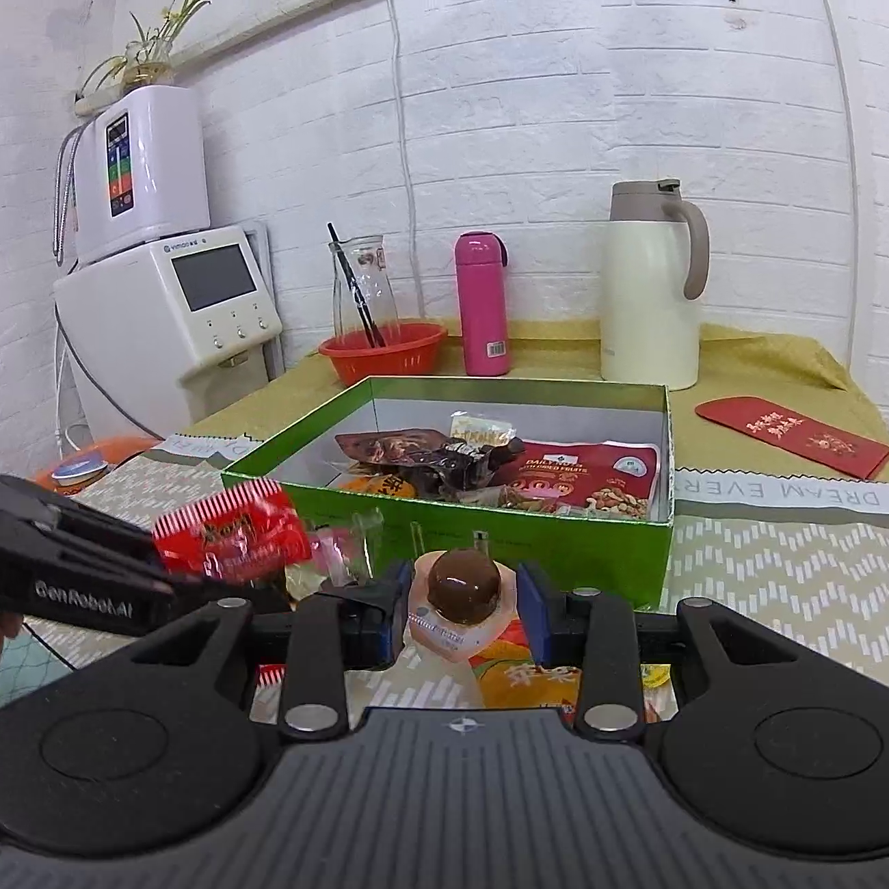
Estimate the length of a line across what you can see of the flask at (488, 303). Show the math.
Actual size ≈ 6.4 cm
Endpoints: (458, 304), (506, 303)
Size in the image = sqrt((506 - 458)^2 + (304 - 303)^2) = 48 px
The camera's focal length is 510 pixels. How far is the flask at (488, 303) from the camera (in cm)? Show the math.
Depth = focal length * actual size / size in the image = 510 * 6.4 / 48 = 68.0 cm
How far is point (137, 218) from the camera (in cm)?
64.3
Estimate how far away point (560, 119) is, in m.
0.60
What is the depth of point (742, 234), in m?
0.58
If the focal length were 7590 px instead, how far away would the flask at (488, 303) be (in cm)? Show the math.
Depth = focal length * actual size / size in the image = 7590 * 6.4 / 48 = 1012.0 cm
